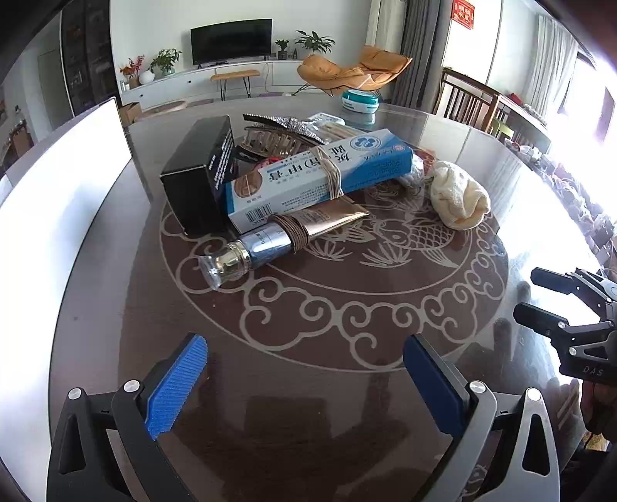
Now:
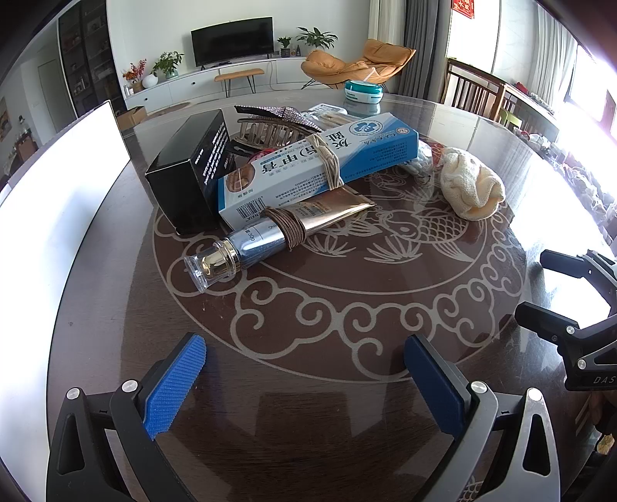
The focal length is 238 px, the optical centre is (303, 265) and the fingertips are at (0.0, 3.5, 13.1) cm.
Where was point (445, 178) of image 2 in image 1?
[434, 191]
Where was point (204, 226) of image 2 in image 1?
[211, 227]
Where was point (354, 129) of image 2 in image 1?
[354, 143]
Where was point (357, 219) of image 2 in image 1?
[353, 227]
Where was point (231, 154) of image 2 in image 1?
[235, 159]
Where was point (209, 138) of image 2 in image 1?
[218, 144]
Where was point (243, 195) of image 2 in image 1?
[251, 201]
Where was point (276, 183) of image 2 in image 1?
[283, 191]
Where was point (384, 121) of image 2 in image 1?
[382, 137]
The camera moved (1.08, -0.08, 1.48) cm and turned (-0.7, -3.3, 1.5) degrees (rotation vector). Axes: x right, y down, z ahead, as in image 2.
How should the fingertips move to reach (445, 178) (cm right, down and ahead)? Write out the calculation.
Match in image 1: (434, 191)
Lens distortion: too large to triangulate
Estimated depth ≈ 16.5 cm
Right of the camera ≈ 12.0 cm
Down from the camera ≈ -7.3 cm
From the fingertips = (right, down, depth) - fingertips = (12.0, -7.3, 16.5) - (0.0, 3.5, 13.1) = (12.0, -10.8, 3.4) cm
Between the fingers? no
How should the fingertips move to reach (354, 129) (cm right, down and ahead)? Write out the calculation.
Match in image 1: (354, 143)
Lens distortion: too large to triangulate
Estimated depth ≈ 14.9 cm
Right of the camera ≈ 3.7 cm
Down from the camera ≈ -9.9 cm
From the fingertips = (right, down, depth) - fingertips = (3.7, -9.9, 14.9) - (0.0, 3.5, 13.1) = (3.7, -13.4, 1.8) cm
Between the fingers? no
